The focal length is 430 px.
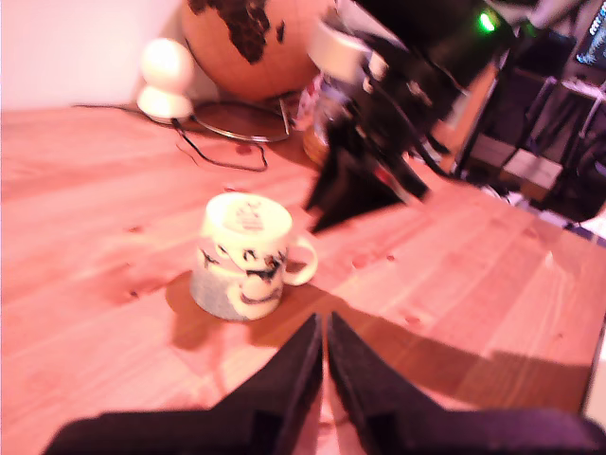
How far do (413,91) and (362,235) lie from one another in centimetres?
25.8

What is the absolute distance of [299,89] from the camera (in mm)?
707

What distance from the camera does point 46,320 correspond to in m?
0.320

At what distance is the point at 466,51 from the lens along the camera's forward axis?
28.5 cm

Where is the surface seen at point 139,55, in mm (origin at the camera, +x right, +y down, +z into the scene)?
(-283, -294, 702)

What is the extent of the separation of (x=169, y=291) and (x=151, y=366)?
0.268 ft

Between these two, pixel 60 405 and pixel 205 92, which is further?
pixel 205 92

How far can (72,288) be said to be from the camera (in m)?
0.351

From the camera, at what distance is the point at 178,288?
0.380 metres

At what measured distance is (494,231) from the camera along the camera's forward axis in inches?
25.32

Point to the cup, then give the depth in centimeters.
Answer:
[244,256], 33.3 centimeters

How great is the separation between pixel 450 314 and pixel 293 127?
1.658ft

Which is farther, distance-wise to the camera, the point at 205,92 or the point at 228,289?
the point at 205,92

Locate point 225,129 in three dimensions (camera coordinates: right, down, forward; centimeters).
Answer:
(-14.8, -18.0, 72.2)

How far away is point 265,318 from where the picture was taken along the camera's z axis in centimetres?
37.5

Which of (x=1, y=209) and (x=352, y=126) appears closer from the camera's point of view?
(x=352, y=126)

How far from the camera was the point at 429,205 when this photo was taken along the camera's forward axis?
2.192 ft

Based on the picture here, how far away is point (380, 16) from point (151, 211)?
1.027 feet
